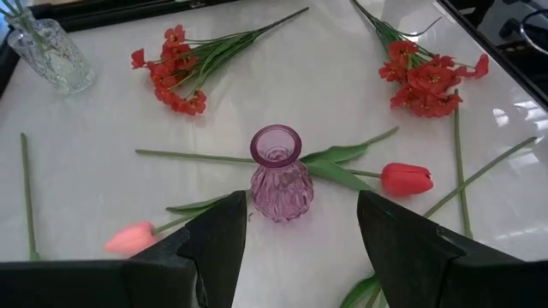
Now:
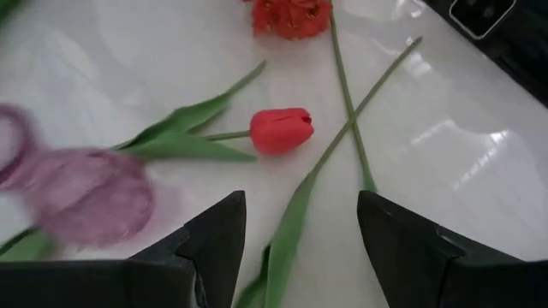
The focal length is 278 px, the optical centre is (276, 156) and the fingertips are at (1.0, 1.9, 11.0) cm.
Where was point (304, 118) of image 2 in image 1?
[427, 175]
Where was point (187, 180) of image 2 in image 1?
[328, 196]
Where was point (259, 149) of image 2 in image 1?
[385, 189]
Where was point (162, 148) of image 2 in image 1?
[314, 169]
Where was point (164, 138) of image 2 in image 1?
[321, 163]
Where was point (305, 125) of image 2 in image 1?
[427, 180]
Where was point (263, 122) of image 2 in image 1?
[395, 171]
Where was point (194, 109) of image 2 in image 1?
[343, 149]
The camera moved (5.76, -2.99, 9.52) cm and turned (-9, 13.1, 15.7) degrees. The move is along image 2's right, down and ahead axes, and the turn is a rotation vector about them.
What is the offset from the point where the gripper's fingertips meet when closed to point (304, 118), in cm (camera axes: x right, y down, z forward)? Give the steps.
In image 1: (427, 175)
Lens distortion: small
Without the rotation = (427, 175) rotated by (9, -13.1, -15.7) degrees = (348, 102)
Disparity in x = 348 − 304 = 44 px
Pixels from centre = 348 − 276 = 72 px
Depth = (focal length × move right − pixels from centre × move ahead) ÷ disparity = (278 × 5.76 − 72 × 9.52) ÷ 44 = (1601.28 − 685.44) ÷ 44 = 915.84 ÷ 44 = 20.8 cm
Right of the camera = (x − centre x) × depth ÷ focal length = (304 − 276) × 20.8 ÷ 278 = 2.1 cm
Down from the camera = (y − centre y) × depth ÷ focal length = (118 − 156) × 20.8 ÷ 278 = -2.8 cm
From the fingertips = (right, down, depth) − fingertips = (2.1, -2.8, 20.8) − (1.0, 1.9, 11.0) = (1.1, -4.7, 9.8) cm
Is that point where the fingertips would close? no
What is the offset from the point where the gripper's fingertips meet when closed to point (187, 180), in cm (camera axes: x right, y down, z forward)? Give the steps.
In image 1: (328, 196)
Lens distortion: small
Without the rotation = (328, 196) rotated by (9, -13.1, -15.7) degrees = (267, 146)
Disparity in x = 267 − 187 = 80 px
Pixels from centre = 267 − 276 = -9 px
Depth = (focal length × move right − pixels from centre × move ahead) ÷ disparity = (278 × 5.76 − (-9) × 9.52) ÷ 80 = (1601.28 − (-85.68)) ÷ 80 = 1686.96 ÷ 80 = 21.1 cm
Right of the camera = (x − centre x) × depth ÷ focal length = (187 − 276) × 21.1 ÷ 278 = -6.8 cm
Down from the camera = (y − centre y) × depth ÷ focal length = (180 − 156) × 21.1 ÷ 278 = 1.8 cm
From the fingertips = (right, down, depth) − fingertips = (-6.8, 1.8, 21.1) − (1.0, 1.9, 11.0) = (-7.8, -0.1, 10.1) cm
Is that point where the fingertips would close? no
